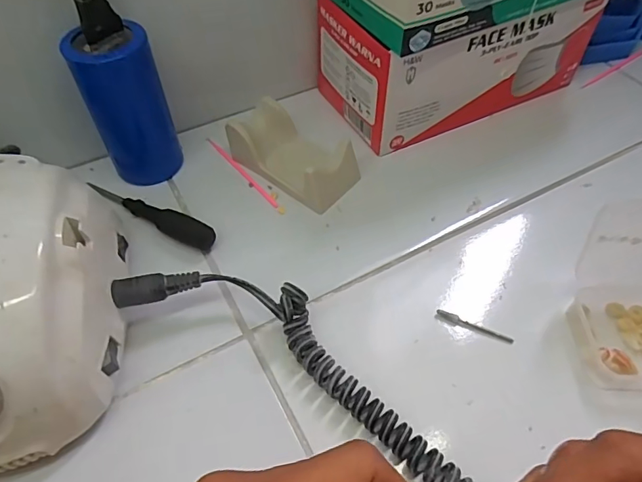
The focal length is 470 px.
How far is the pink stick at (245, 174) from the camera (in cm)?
35.5
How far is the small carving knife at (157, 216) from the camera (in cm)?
32.4
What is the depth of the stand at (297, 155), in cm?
34.4
